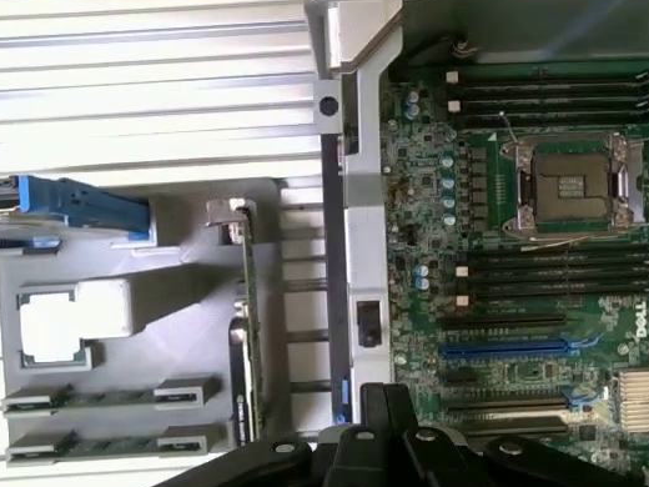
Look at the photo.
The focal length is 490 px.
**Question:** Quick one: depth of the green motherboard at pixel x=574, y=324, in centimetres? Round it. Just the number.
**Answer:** 35

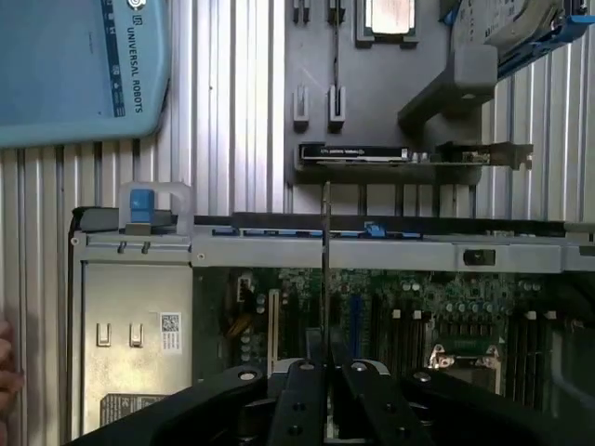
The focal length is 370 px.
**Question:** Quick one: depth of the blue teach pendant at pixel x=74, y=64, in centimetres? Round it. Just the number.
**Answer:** 35

